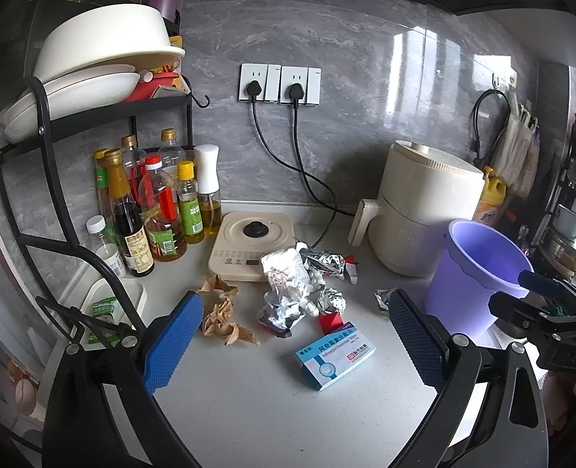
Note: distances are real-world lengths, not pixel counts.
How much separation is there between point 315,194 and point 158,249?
1.299 ft

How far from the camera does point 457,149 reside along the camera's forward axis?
1.698ft

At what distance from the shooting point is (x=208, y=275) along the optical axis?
0.435m

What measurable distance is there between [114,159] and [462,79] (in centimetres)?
82.4

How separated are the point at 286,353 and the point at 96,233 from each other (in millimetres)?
385

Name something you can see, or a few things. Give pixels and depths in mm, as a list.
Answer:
- crumpled brown paper (222, 320): 321 mm
- cream hot plate (253, 250): 468 mm

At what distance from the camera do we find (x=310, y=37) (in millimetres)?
374

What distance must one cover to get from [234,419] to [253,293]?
226 mm

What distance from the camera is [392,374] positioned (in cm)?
28.0

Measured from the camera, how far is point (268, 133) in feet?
1.637

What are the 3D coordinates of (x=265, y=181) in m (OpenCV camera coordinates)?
(-0.055, -0.128, 0.565)

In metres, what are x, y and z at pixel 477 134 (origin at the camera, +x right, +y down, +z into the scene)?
(0.559, -0.289, 0.475)

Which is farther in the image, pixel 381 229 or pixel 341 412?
pixel 381 229

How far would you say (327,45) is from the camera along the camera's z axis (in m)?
0.384

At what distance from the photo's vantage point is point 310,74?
16.39 inches

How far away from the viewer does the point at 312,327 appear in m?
0.354

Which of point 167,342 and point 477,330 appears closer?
point 167,342

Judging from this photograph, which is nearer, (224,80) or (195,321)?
(195,321)
